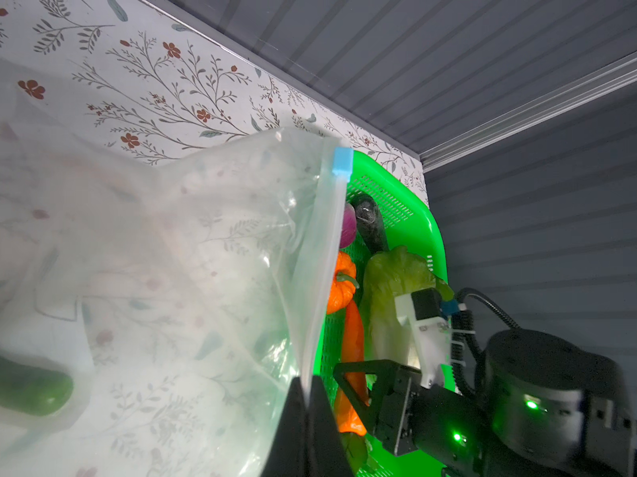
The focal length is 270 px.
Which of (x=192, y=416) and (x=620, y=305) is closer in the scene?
(x=192, y=416)

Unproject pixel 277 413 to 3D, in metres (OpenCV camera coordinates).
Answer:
(-0.046, 0.181, 0.294)

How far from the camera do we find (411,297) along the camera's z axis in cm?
30.4

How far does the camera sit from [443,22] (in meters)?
0.40

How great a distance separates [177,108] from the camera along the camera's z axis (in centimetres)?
29.5

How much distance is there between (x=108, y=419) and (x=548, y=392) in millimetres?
309

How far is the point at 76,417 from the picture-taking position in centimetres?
19.2

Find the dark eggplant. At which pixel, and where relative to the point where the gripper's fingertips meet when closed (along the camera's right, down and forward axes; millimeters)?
(371, 225), offset (84, -69, 311)

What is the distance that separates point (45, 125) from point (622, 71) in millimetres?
838

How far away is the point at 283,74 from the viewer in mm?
431

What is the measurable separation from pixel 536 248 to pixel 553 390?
0.53 metres

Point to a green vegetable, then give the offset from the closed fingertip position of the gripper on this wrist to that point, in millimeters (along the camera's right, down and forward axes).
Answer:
(13, 384), offset (-206, 43, 80)

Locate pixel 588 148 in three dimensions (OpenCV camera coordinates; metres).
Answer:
(0.515, -0.162, 0.541)

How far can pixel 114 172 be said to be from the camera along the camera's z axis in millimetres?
241

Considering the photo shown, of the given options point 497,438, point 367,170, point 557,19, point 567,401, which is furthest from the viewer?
point 557,19

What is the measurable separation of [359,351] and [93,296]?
0.945 ft

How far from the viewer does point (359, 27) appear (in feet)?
1.31

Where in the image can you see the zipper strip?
(325,255)

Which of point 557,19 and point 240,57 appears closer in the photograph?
point 240,57

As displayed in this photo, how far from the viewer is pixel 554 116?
578 millimetres
